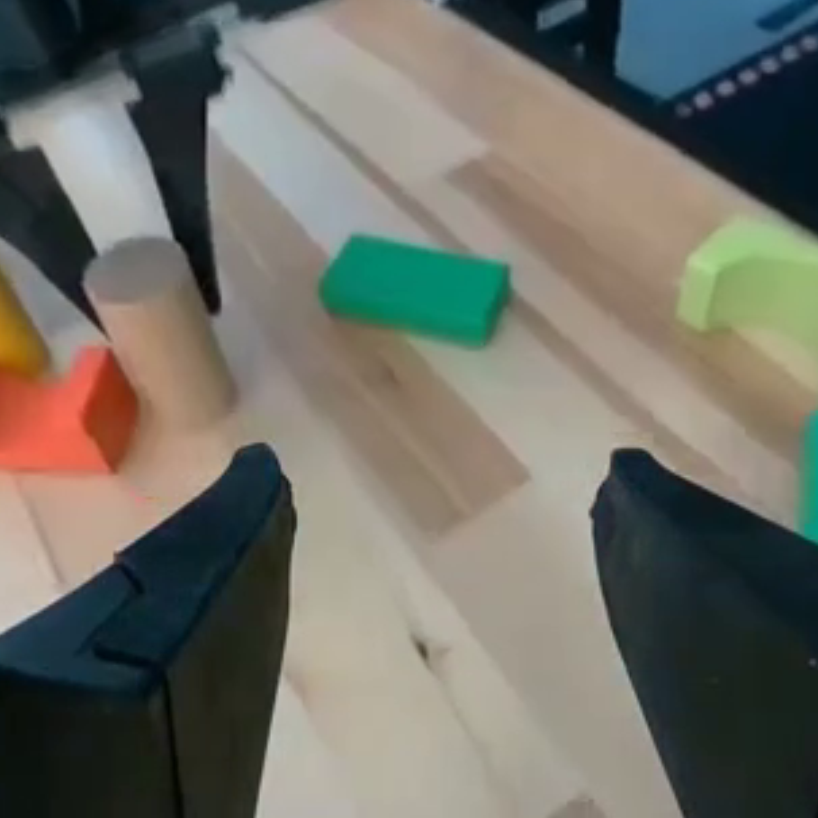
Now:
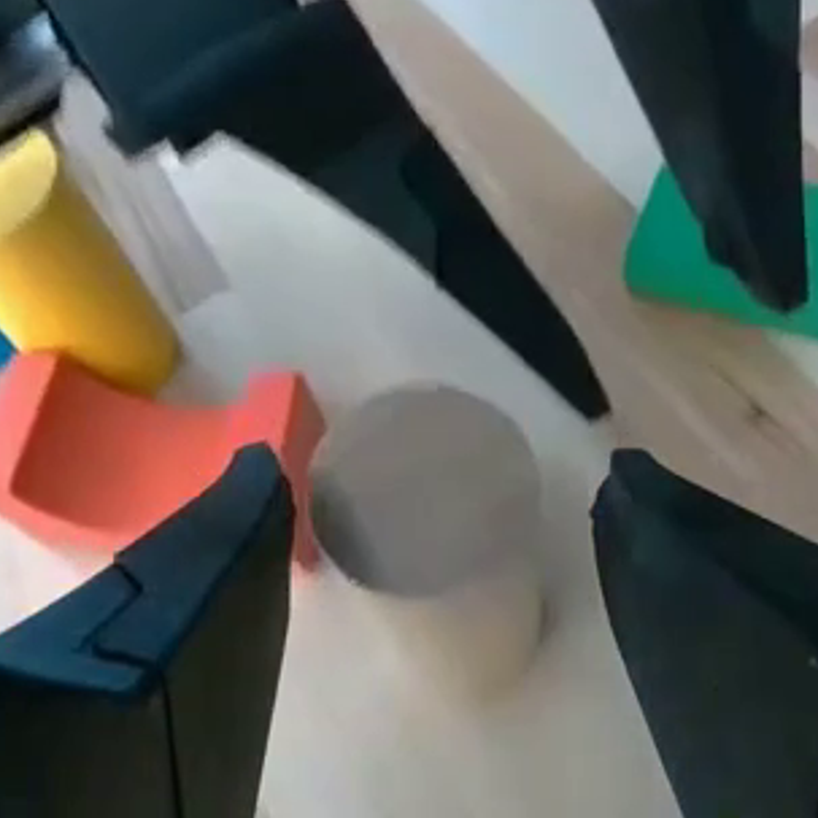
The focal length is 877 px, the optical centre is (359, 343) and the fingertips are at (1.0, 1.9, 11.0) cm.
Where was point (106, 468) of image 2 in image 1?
out of view
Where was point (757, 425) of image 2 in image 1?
[388, 383]
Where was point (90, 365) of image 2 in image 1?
out of view
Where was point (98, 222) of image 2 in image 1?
out of view
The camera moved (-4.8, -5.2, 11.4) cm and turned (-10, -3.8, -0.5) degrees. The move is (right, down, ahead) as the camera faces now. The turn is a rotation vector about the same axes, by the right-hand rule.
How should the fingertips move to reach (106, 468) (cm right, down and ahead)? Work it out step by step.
In image 1: out of view, so can't triangulate
Estimated depth ~ 17.1 cm
Right of the camera = (x - centre x) * depth / focal length = (106 - 359) * 17.1 / 877 = -4.9 cm
Down from the camera = (y - centre y) * depth / focal length = (468 - 343) * 17.1 / 877 = 2.4 cm
From the fingertips = (right, down, depth) - fingertips = (-4.9, 2.4, 17.1) - (1.0, 1.9, 11.0) = (-5.9, 0.5, 6.1) cm
If I closed now, would that point be between the fingertips? no
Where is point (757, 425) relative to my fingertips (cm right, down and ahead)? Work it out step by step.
In image 1: (388, 383)
Lens distortion: small
With the camera's turn undone = (388, 383) rotated by (10, 3.8, 0.5) degrees = (447, 230)
Parallax in x = 447 - 757 = -310 px
Pixels from centre = 447 - 359 = 88 px
Depth = (focal length * move right - pixels from centre * move ahead) / parallax = (877 * (-4.8) - 88 * 11.4) / (-310) = (-4209.6 - 1003.2) / (-310) = -5212.8 / (-310) = 16.8 cm
Right of the camera = (x - centre x) * depth / focal length = (757 - 359) * 16.8 / 877 = 7.6 cm
Down from the camera = (y - centre y) * depth / focal length = (425 - 343) * 16.8 / 877 = 1.6 cm
From the fingertips = (right, down, depth) - fingertips = (7.6, 1.6, 16.8) - (1.0, 1.9, 11.0) = (6.6, -0.3, 5.8) cm
If I closed now, would that point be between the fingertips? no
